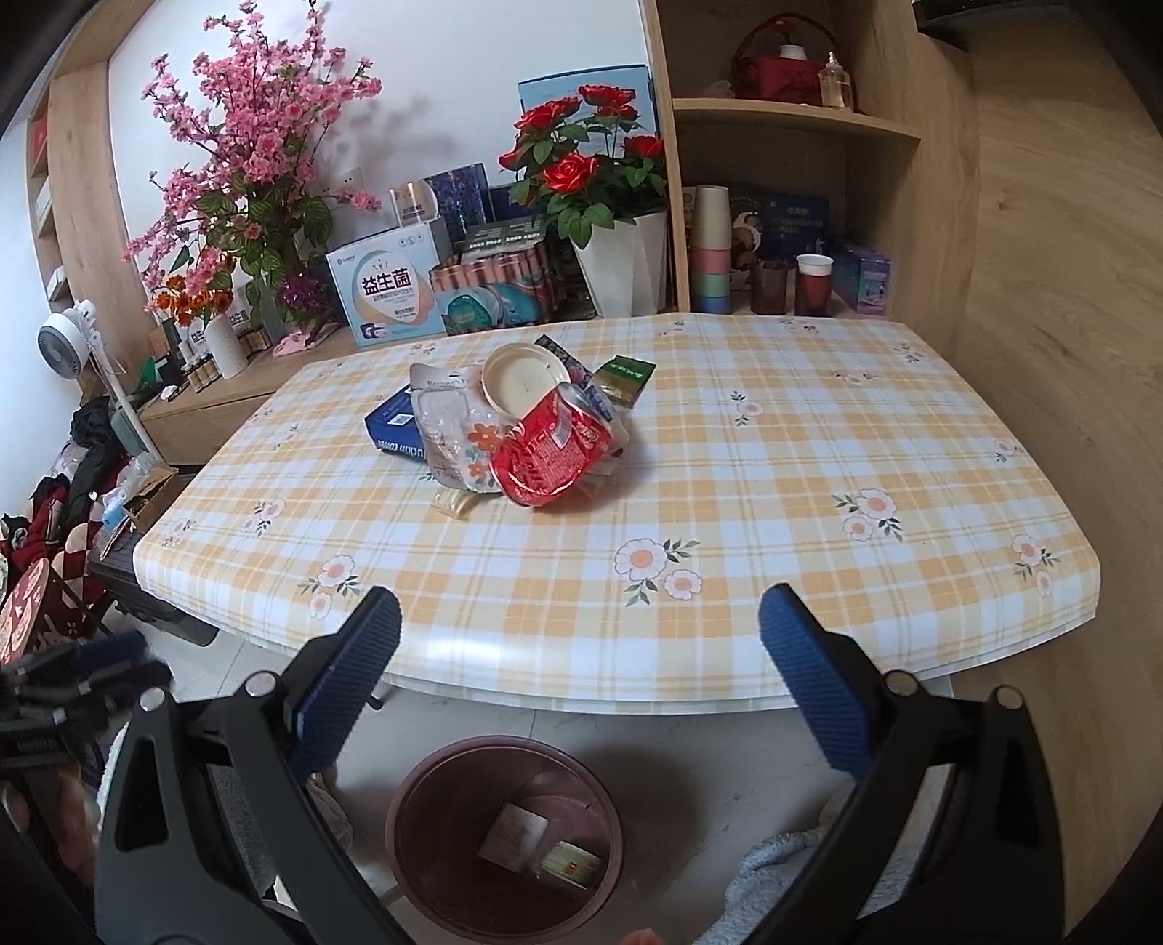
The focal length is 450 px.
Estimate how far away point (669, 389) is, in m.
0.510
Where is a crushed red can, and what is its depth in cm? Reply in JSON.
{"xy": [549, 455], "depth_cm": 36.8}
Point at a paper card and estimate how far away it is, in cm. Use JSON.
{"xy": [513, 833], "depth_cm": 51.2}
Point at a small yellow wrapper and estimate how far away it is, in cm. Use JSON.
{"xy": [456, 502], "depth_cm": 39.5}
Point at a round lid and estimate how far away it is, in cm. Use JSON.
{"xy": [525, 379], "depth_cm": 45.7}
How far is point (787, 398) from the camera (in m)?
0.467
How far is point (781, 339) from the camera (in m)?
0.586
